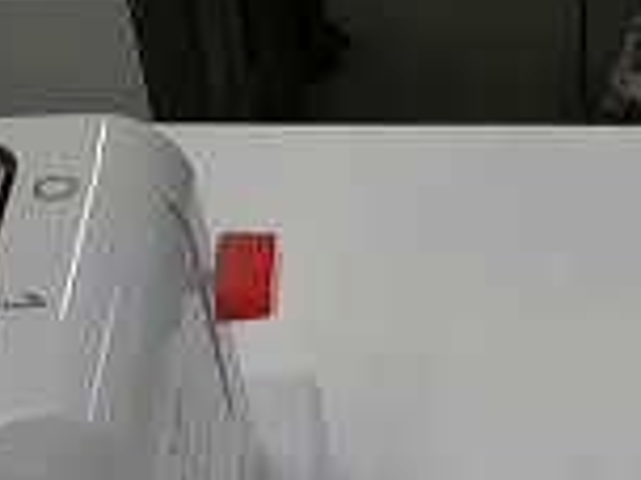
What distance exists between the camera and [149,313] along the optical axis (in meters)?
0.377

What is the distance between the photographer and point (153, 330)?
37.5 centimetres

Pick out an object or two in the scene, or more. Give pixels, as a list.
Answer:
- red lever (246, 275)

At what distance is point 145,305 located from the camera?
376 mm

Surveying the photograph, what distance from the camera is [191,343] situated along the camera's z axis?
40.6 centimetres
